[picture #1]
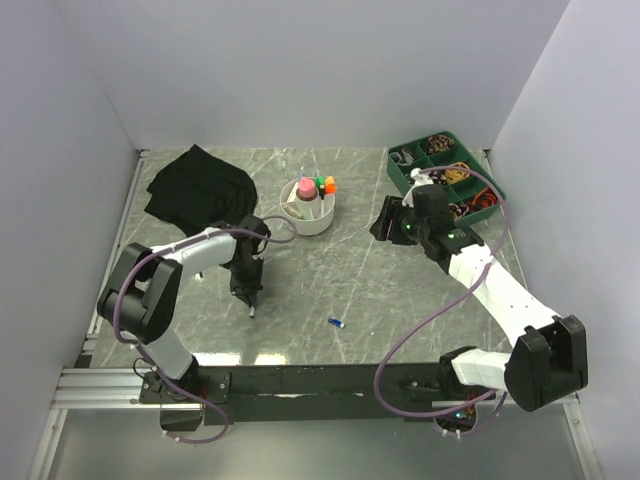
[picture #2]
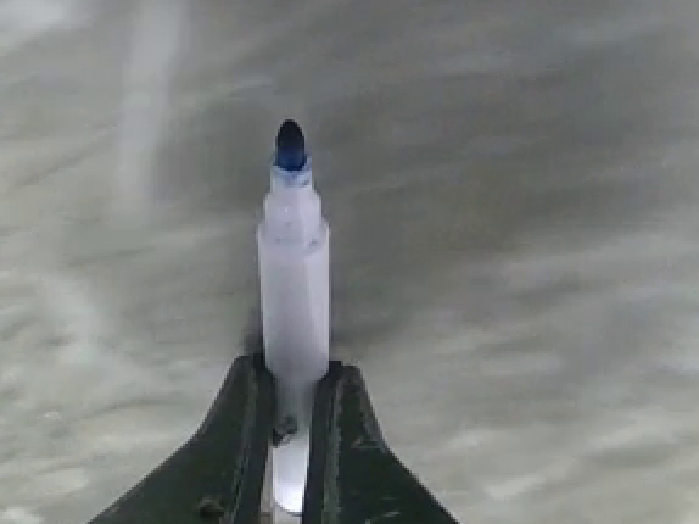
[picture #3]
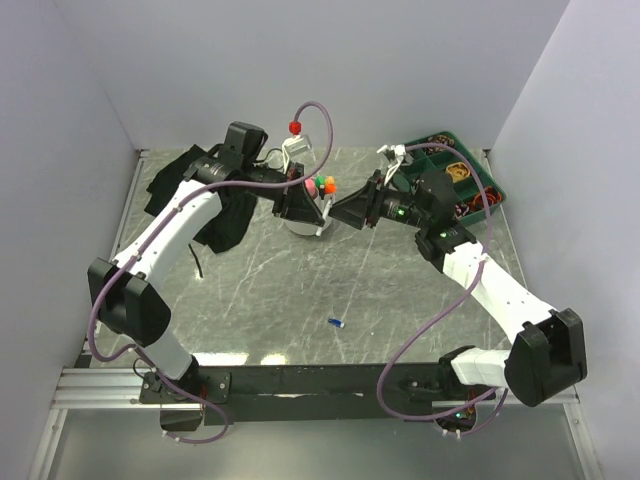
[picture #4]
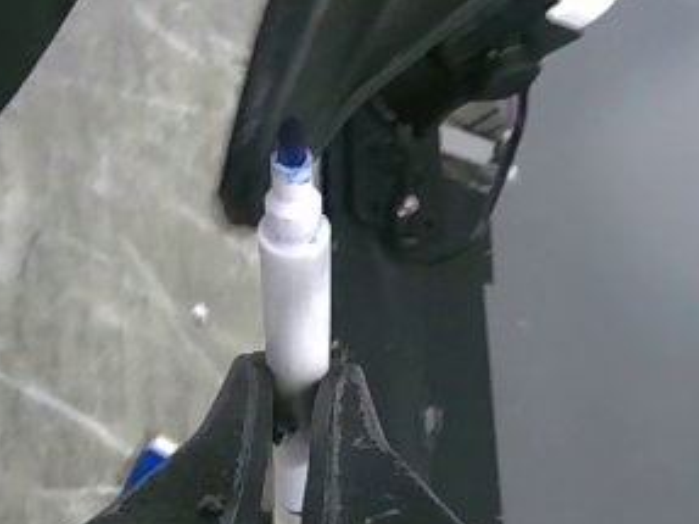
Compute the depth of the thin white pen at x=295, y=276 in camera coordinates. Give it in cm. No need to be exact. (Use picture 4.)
12 centimeters
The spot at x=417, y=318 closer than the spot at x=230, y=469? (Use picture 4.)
No
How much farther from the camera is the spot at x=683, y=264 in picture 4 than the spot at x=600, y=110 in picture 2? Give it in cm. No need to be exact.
63 centimeters
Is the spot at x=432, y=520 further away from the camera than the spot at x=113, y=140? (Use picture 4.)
No
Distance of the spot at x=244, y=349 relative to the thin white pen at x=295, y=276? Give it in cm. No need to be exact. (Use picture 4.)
38 centimeters
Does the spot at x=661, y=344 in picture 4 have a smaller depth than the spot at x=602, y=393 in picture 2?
No
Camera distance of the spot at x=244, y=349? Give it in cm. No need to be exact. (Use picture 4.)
50 centimeters
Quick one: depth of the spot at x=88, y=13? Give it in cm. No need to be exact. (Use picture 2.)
10 centimeters
